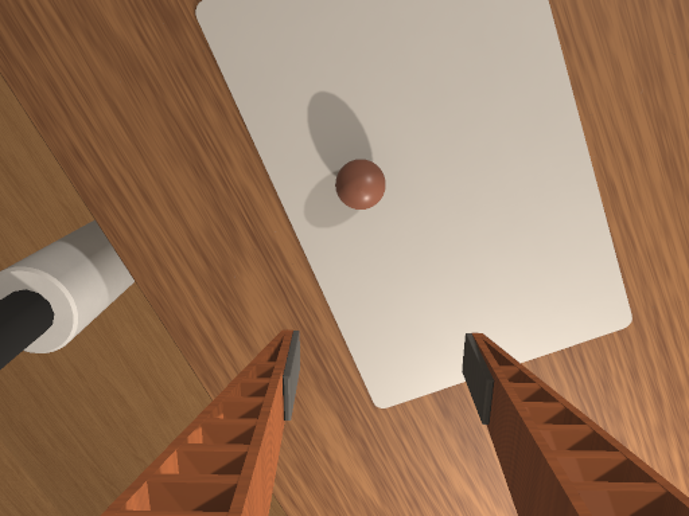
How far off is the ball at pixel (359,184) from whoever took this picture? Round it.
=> Relative to the camera, the ball at pixel (359,184) sits at a depth of 43cm.
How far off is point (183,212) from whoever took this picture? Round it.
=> Relative to the camera, point (183,212) sits at a depth of 49cm.
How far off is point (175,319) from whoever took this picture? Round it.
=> Relative to the camera, point (175,319) sits at a depth of 52cm.
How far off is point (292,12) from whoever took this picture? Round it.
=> Relative to the camera, point (292,12) sits at a depth of 43cm.
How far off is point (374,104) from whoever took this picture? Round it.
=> Relative to the camera, point (374,104) sits at a depth of 45cm.
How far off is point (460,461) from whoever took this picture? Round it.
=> Relative to the camera, point (460,461) sits at a depth of 57cm.
